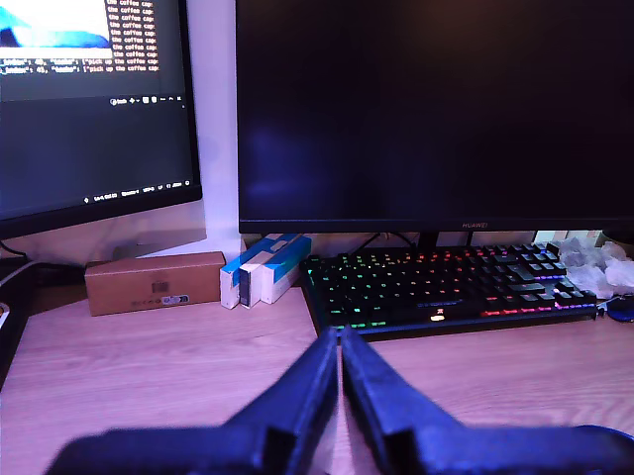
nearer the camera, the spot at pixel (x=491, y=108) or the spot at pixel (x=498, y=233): the spot at pixel (x=491, y=108)
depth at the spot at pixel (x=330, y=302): 50 centimetres
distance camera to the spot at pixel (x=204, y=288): 53 centimetres
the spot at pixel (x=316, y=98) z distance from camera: 42 centimetres
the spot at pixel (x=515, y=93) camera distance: 45 centimetres
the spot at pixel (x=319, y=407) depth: 9 centimetres
